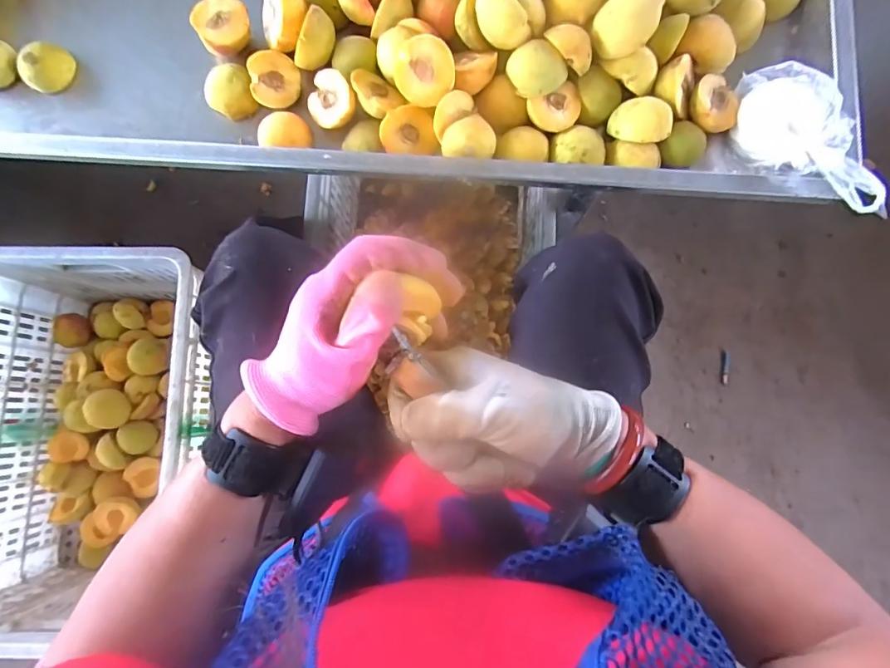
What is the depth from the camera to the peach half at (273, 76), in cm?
54.2
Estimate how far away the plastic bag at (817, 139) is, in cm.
48.7
